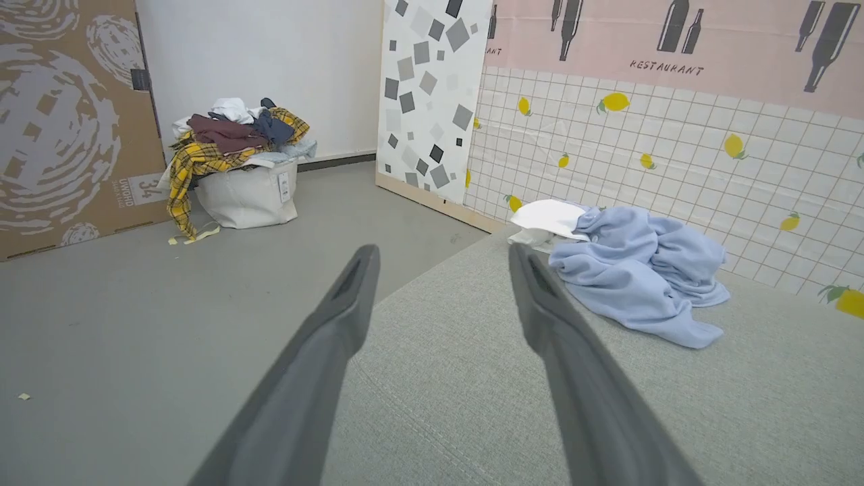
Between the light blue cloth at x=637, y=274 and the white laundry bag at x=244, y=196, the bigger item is the white laundry bag.
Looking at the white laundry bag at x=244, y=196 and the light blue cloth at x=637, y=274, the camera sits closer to the light blue cloth.
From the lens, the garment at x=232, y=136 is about 104.2 centimeters away.
